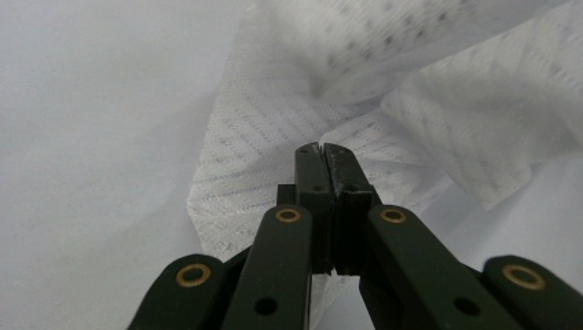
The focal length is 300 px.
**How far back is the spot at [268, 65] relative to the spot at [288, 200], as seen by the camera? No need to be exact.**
0.04 meters

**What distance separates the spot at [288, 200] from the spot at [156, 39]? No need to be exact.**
0.09 meters

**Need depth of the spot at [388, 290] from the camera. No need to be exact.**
0.07 meters

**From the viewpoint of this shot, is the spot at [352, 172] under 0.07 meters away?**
no

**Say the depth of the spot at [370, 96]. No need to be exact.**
0.13 meters

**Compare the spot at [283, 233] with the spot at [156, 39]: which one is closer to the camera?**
the spot at [283, 233]

